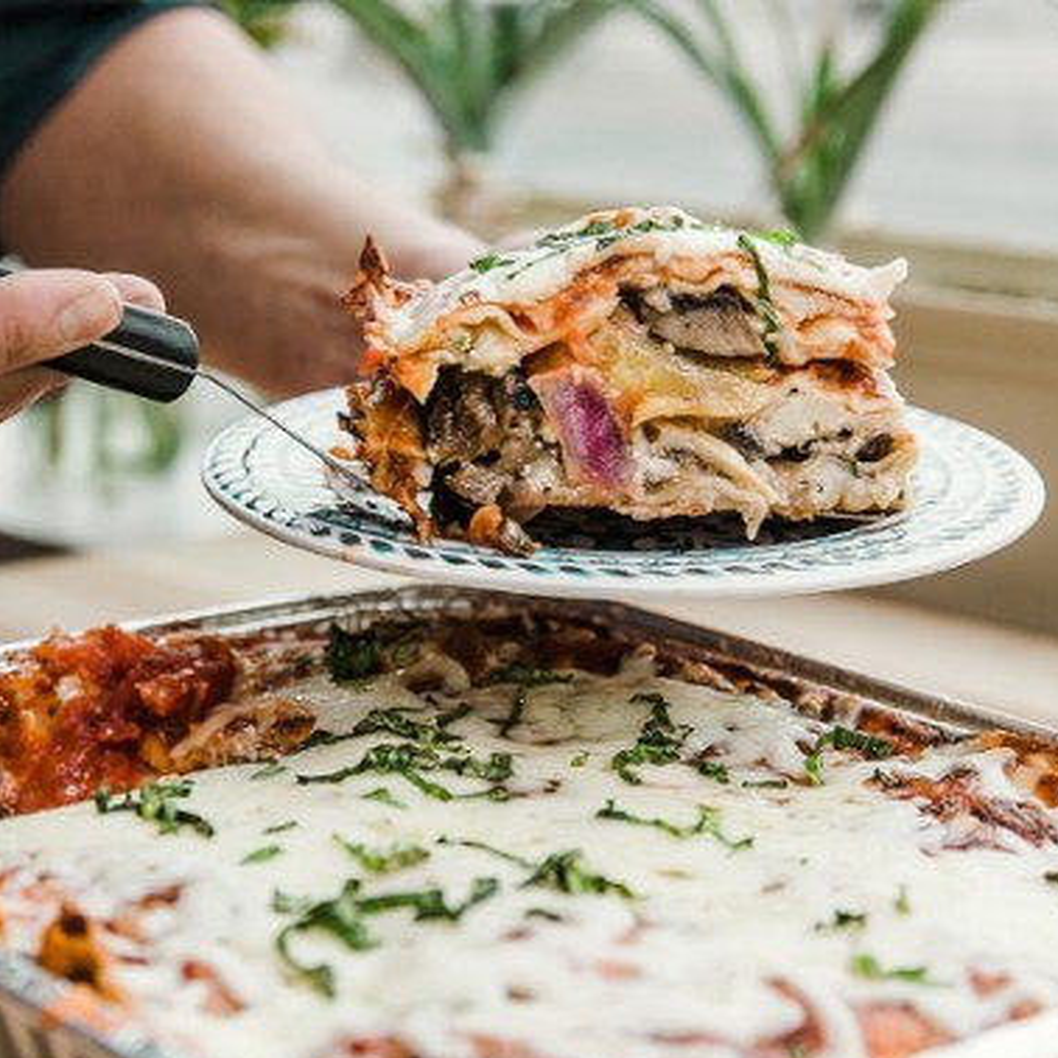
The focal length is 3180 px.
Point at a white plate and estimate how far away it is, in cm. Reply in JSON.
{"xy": [622, 549], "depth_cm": 67.1}
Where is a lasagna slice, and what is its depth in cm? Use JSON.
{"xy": [631, 382], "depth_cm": 69.4}
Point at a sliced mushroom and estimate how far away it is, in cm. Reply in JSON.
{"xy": [703, 323], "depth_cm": 69.7}
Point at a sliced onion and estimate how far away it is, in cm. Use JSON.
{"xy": [586, 426], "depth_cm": 69.2}
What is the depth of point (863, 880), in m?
0.58
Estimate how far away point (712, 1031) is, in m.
0.52
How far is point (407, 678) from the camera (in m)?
0.70
